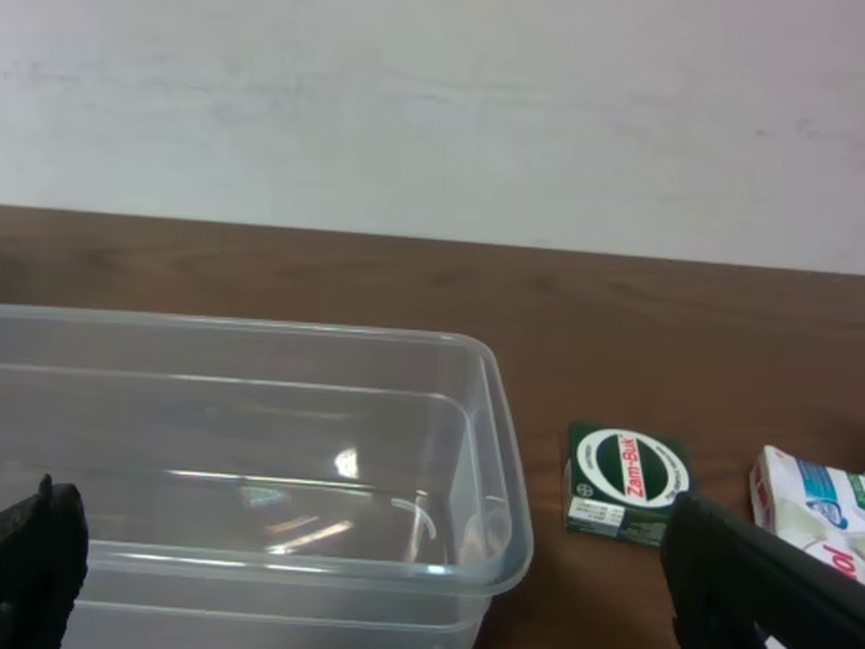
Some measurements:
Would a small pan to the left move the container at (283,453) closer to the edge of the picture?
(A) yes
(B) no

B

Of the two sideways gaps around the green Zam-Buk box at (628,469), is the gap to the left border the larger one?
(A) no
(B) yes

B

